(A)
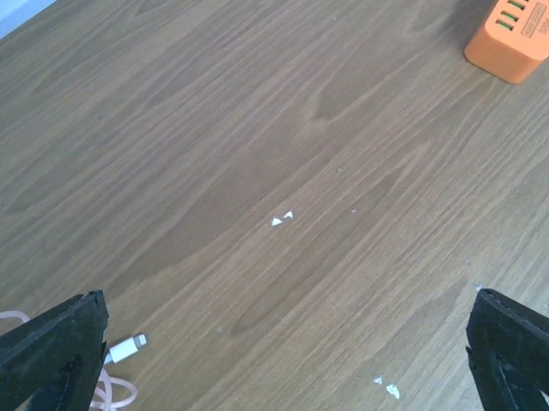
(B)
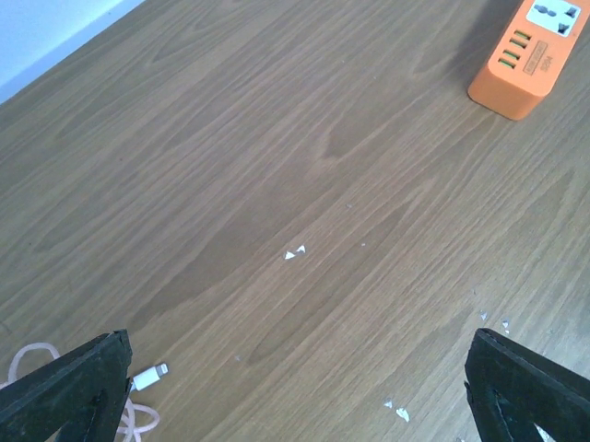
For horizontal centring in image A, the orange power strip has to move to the left.
